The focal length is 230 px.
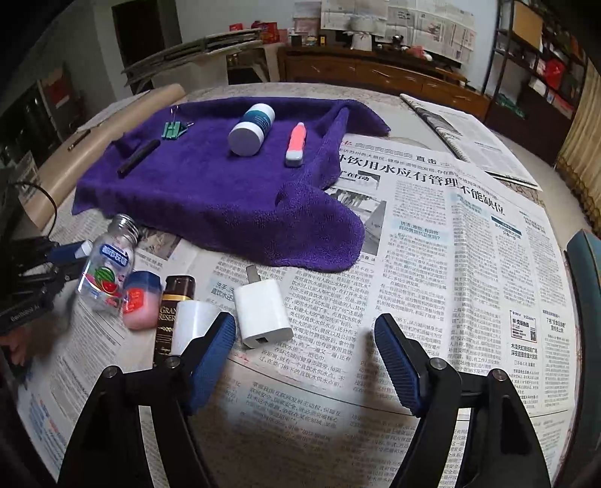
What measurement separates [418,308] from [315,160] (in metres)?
0.13

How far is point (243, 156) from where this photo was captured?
0.727 feet

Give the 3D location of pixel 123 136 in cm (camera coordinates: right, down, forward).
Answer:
(-27.8, -18.3, 23.5)

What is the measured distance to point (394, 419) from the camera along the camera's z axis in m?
0.10

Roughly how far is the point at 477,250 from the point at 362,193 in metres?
0.11

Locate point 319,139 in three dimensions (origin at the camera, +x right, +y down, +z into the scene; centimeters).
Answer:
(1.7, -13.2, 23.7)

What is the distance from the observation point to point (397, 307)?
0.444 feet

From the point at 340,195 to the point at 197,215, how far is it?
11.5 centimetres

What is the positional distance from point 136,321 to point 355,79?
2.08 metres

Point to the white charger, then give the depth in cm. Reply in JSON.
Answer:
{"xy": [261, 314], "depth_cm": 11.0}

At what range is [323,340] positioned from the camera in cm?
12.7

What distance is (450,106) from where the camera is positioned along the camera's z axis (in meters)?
1.33

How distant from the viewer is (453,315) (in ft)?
0.42

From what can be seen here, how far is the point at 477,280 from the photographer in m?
0.14

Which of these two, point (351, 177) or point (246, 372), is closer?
point (246, 372)

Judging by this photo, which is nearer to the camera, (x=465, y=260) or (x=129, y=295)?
(x=129, y=295)

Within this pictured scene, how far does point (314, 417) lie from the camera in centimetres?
10.2

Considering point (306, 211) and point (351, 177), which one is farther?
point (351, 177)
